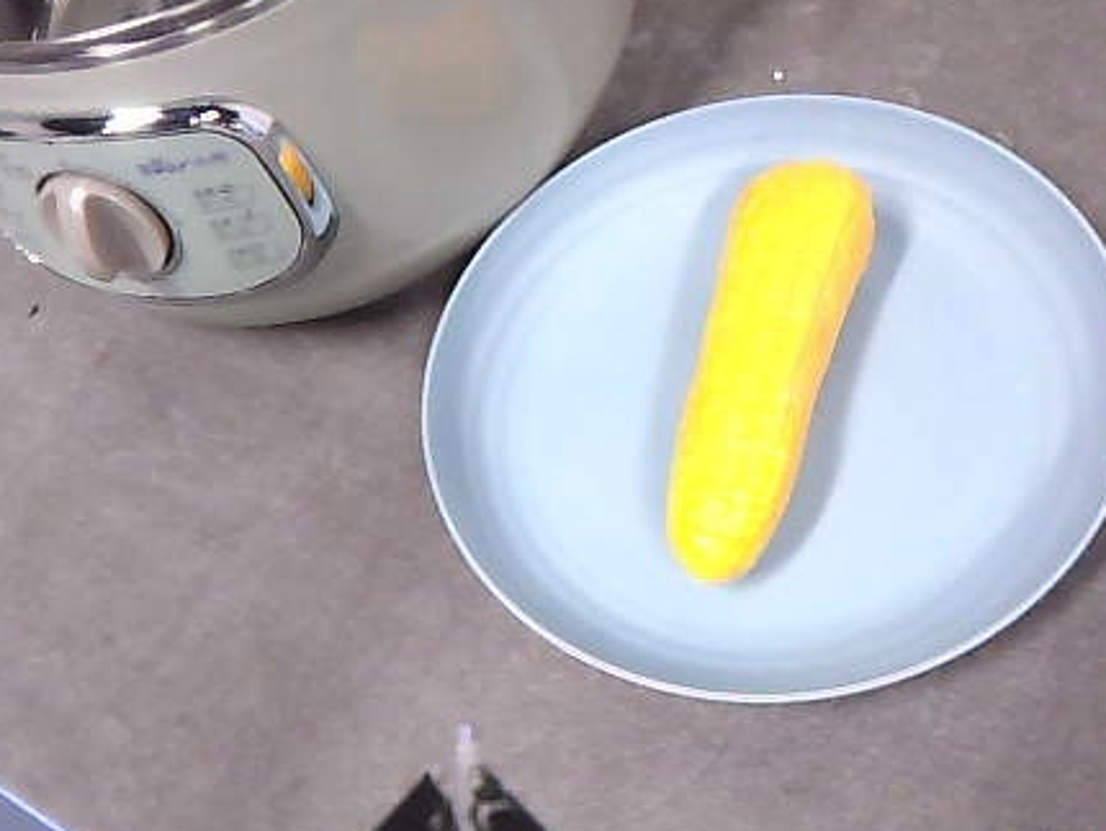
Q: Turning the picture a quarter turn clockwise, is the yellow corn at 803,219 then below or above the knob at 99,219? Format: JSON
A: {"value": "below"}
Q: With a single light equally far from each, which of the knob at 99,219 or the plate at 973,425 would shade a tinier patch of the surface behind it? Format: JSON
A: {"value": "the knob"}
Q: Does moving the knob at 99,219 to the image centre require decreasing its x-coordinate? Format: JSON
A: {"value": "no"}
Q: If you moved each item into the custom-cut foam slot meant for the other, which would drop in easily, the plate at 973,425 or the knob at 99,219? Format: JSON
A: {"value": "the knob"}
